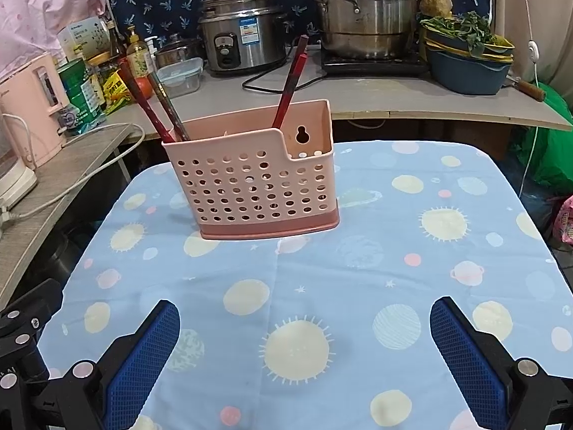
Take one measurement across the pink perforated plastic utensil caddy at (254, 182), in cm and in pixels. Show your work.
Actual size ≈ 15.8 cm
Edges: (244, 110), (262, 237)
Size in the image = sqrt((262 - 244)^2 + (237 - 110)^2) = 128 px
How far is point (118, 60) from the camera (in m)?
0.81
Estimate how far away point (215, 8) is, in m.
0.69
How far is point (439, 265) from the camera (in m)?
0.32
